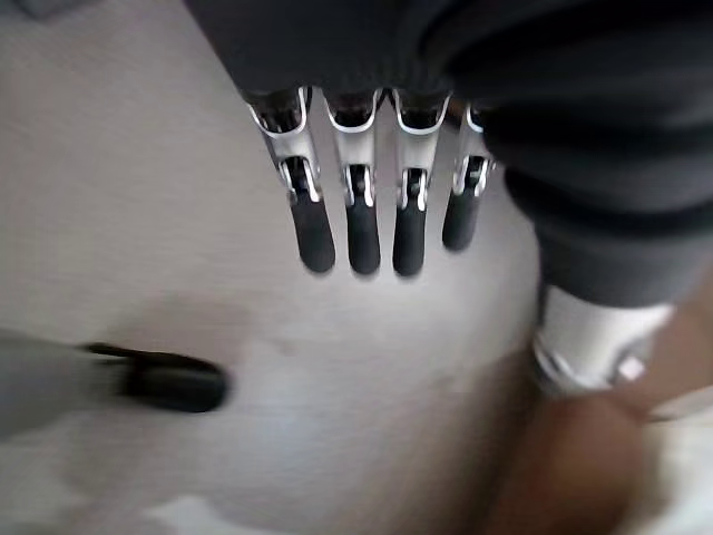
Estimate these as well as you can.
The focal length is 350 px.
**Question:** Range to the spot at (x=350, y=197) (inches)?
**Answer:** 5.7 inches

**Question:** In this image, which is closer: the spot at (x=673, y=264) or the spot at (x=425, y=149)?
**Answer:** the spot at (x=673, y=264)

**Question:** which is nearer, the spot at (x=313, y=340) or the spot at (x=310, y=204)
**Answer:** the spot at (x=310, y=204)

